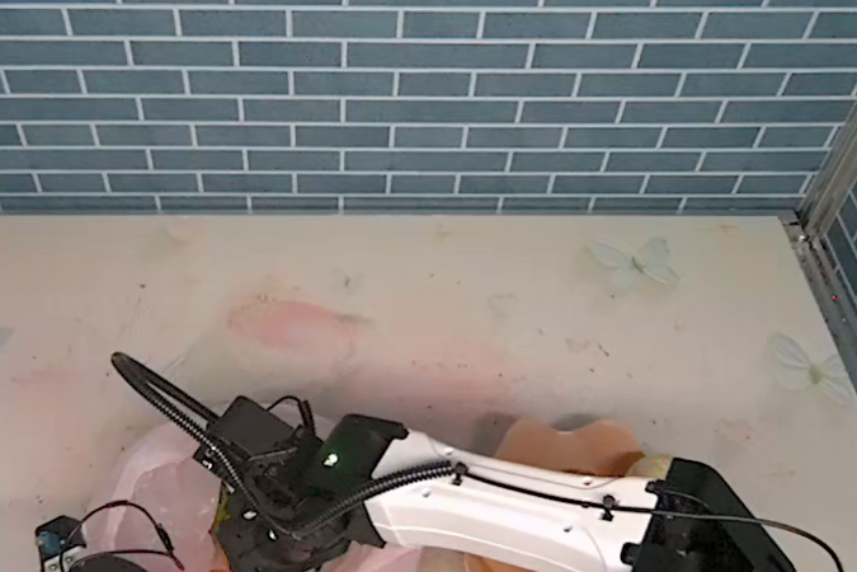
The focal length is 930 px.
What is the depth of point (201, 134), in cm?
117.5
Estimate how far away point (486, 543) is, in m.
0.576
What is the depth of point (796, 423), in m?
1.049
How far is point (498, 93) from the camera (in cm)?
111.9
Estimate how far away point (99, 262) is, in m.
1.195
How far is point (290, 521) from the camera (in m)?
0.638
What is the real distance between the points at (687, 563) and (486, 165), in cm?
72.8
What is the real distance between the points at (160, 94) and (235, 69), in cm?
9.9
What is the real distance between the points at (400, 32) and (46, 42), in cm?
40.6
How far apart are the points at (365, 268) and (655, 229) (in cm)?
39.2
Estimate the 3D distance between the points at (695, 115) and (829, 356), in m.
0.330
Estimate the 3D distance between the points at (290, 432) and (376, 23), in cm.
54.6
